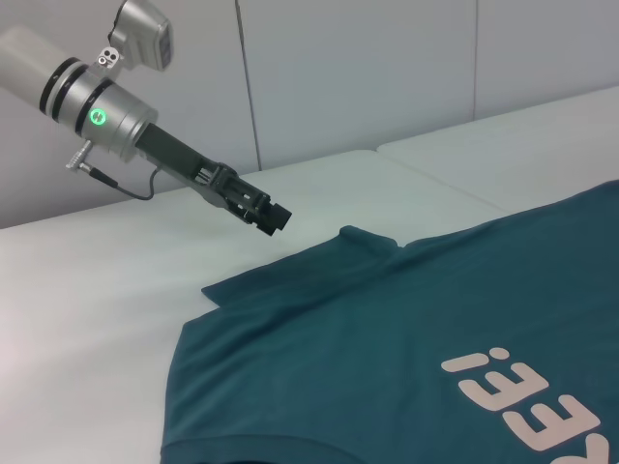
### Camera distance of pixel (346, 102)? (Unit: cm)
From the lens, pixel (346, 102) is about 91.8 centimeters away.

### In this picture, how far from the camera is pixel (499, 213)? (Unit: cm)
The range from the camera to pixel (499, 213) is 66.5 centimeters.

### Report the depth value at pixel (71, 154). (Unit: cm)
The z-distance from the camera to pixel (71, 154) is 80.0 centimeters.

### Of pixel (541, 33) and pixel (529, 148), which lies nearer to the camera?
Checking pixel (541, 33) against pixel (529, 148), the one with less depth is pixel (529, 148).

